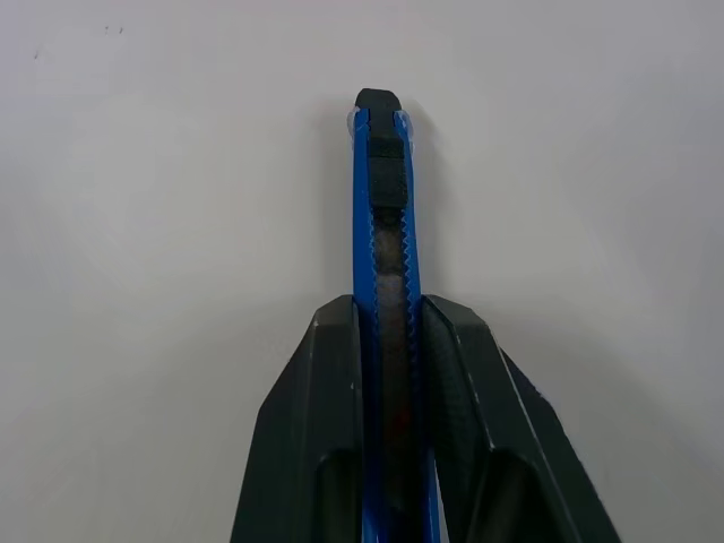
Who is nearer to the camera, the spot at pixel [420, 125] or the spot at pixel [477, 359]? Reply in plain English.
The spot at pixel [477, 359] is closest.
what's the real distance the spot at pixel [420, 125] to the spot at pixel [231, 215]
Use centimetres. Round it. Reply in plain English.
It's about 6 cm.
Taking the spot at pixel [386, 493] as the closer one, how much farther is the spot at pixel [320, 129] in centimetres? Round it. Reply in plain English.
By about 5 cm.
